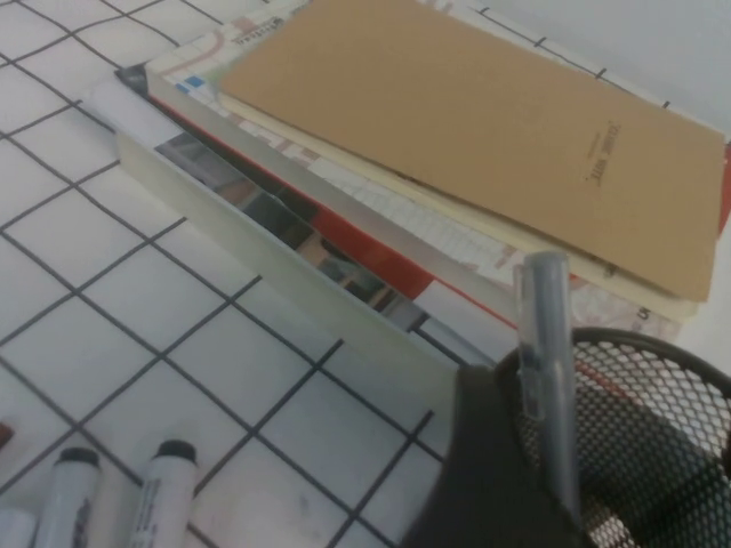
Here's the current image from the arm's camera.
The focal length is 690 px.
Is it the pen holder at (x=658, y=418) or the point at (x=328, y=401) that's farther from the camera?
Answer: the point at (x=328, y=401)
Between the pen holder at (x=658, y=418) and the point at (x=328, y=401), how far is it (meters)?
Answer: 0.119 meters
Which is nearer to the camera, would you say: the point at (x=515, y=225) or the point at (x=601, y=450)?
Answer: the point at (x=601, y=450)
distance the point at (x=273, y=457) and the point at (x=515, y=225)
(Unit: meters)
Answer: 0.126 meters
